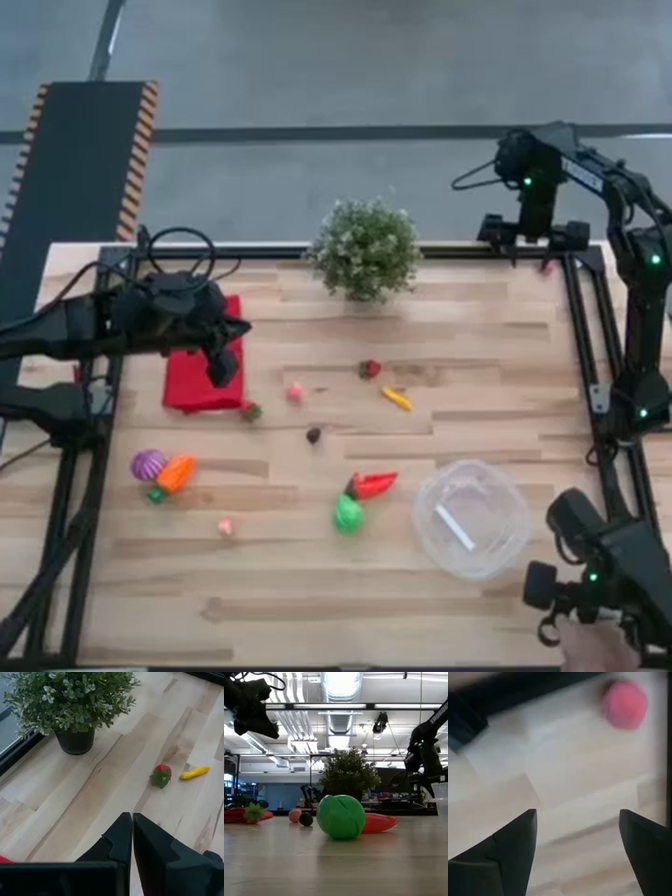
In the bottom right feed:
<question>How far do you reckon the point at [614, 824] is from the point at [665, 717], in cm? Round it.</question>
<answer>12 centimeters</answer>
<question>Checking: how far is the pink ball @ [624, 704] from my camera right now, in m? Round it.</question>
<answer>0.12 meters</answer>
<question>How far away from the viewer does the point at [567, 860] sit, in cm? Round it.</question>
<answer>24 centimeters</answer>
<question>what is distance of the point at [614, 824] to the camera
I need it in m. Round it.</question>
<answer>0.22 meters</answer>
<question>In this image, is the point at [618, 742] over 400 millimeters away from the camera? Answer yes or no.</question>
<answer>no</answer>
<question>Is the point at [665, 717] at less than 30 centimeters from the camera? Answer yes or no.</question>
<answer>yes</answer>
